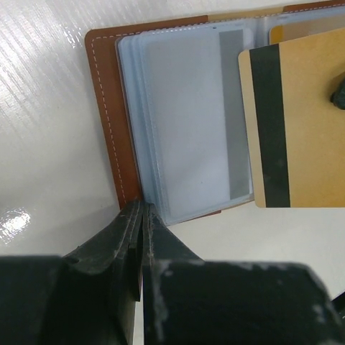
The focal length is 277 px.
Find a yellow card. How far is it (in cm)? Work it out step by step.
Position in the image: (321, 122)
Edge pixels: (308, 36), (308, 207)
Span in pixels = 207 - 36 = 171 px
True span: about 8.4 cm
Depth = focal length * true span / span in pixels = 277 * 8.4 / 171 = 13.6 cm
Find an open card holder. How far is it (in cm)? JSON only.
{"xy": [107, 108], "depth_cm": 12.6}
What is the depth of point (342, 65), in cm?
11.6
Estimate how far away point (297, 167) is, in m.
0.139
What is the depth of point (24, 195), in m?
0.133
